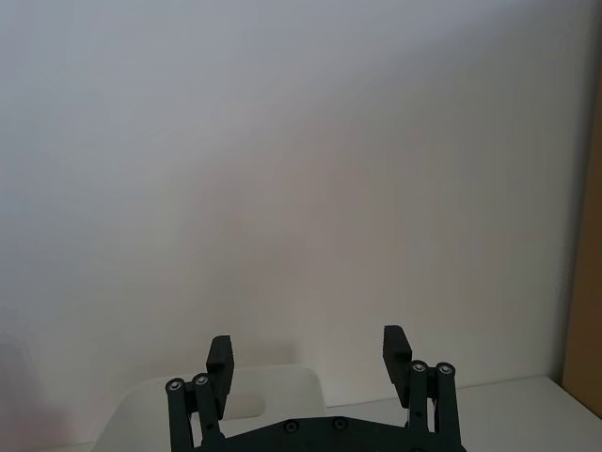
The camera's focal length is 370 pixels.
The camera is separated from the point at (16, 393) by 0.44 m.
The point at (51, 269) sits 0.41 m from the camera.
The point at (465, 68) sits 0.40 m from the camera.
